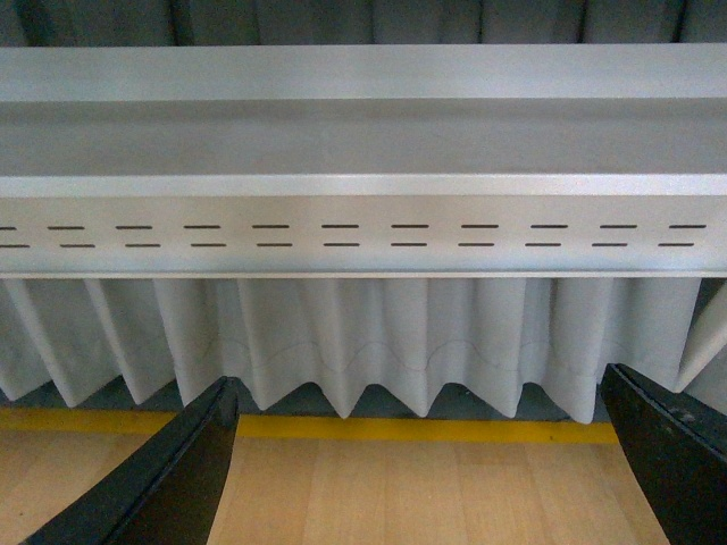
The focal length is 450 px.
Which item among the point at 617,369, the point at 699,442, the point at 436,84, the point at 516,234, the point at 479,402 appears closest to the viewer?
the point at 699,442

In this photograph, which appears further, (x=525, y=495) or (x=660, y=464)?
(x=525, y=495)

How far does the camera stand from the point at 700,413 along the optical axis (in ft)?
0.259

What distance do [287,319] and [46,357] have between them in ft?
1.242

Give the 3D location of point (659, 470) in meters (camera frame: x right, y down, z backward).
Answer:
(0.054, 0.036, -0.083)

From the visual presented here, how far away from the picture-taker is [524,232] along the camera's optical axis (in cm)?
64.9

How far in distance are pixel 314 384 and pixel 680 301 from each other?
0.614 meters

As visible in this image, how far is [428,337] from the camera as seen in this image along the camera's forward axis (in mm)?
756

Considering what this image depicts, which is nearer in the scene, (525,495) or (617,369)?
(617,369)

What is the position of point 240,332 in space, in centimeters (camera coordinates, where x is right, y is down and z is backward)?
(-21.1, 9.2, -77.2)

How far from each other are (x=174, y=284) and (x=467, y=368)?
490 millimetres

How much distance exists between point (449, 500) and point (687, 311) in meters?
0.469

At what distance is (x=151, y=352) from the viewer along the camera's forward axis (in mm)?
770

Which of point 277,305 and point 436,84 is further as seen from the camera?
point 277,305

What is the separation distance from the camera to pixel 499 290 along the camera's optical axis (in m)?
0.741

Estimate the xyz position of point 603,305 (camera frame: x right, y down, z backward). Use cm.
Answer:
(38.1, 4.4, -71.4)

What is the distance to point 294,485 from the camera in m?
0.731

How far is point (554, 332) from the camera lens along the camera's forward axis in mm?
742

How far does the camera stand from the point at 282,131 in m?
0.515

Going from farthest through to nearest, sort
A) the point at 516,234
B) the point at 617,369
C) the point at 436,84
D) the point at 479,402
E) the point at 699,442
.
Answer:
the point at 479,402 → the point at 516,234 → the point at 436,84 → the point at 617,369 → the point at 699,442

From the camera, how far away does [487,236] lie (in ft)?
2.121

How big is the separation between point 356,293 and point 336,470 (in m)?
0.298

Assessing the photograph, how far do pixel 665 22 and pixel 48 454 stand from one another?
1112mm
